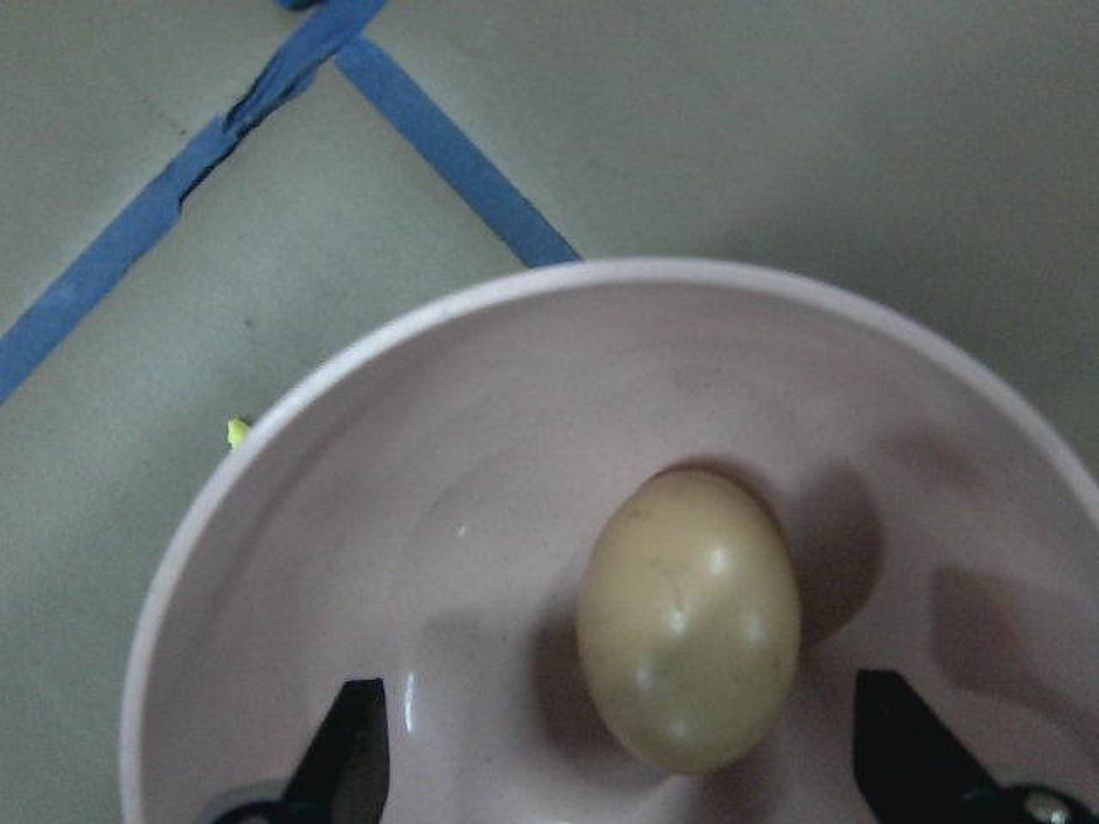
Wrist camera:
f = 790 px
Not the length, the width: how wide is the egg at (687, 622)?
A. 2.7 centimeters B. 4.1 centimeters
B
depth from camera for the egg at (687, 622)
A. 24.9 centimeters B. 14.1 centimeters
B
